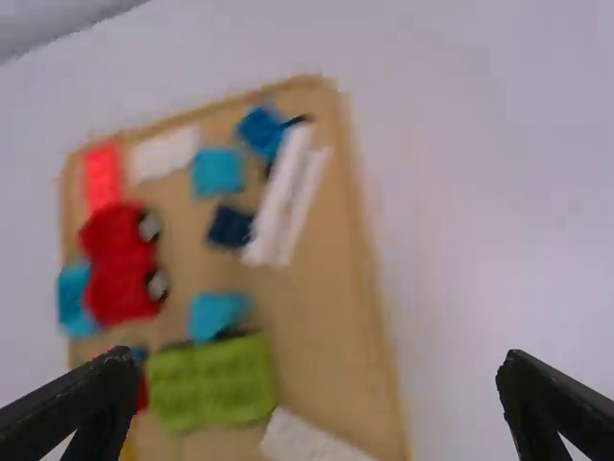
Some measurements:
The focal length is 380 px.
range to the green block at column 217, row 380 (m)	0.261
viewer distance to the red wheeled block at column 121, row 270 (m)	0.294
the spot at column 307, row 169 z-depth (m)	0.278
